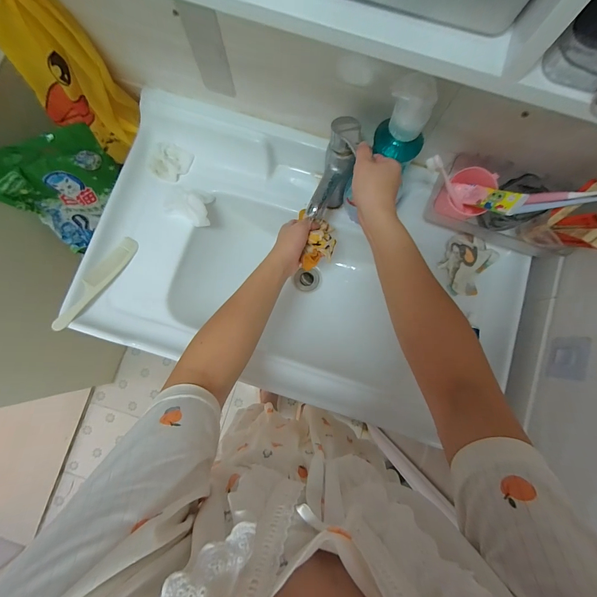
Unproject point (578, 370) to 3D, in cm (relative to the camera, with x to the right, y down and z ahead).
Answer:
(41.3, 10.7, 43.8)

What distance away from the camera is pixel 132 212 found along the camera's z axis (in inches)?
23.28

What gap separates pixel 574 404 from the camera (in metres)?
0.432

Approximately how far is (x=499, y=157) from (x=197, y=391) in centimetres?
56.3

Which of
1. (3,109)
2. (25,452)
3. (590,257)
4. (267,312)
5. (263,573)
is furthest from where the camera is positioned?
(25,452)

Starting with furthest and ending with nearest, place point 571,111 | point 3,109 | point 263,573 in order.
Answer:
1. point 3,109
2. point 571,111
3. point 263,573

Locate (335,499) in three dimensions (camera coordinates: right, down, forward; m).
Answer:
(0.038, 0.205, 0.303)

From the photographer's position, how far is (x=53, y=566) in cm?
16.9

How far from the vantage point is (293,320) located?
72.8 cm

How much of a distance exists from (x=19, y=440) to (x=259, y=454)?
5.588 ft

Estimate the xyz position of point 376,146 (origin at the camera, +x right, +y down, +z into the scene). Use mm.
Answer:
(111, -215, 421)

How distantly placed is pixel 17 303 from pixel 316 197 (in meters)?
0.976

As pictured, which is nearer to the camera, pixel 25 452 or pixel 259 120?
pixel 259 120

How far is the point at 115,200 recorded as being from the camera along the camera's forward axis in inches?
22.74

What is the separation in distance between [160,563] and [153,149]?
658 millimetres

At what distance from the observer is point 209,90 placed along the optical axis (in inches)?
21.31

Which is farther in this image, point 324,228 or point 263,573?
point 324,228

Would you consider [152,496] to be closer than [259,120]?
Yes

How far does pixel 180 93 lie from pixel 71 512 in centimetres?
63.8

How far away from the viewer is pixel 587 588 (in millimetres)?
177

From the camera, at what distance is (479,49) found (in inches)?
10.27

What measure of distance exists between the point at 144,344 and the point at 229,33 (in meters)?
0.511

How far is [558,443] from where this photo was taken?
17.23 inches
